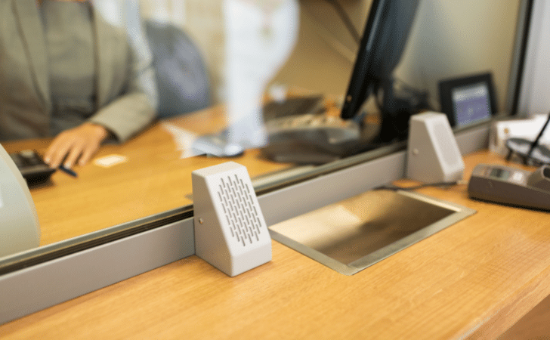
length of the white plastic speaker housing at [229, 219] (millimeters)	141
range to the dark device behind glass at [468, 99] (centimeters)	124.1
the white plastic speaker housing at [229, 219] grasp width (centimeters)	8.7
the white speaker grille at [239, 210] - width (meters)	0.041
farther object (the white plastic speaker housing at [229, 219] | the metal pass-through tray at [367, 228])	metal pass-through tray
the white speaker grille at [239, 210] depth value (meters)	0.699
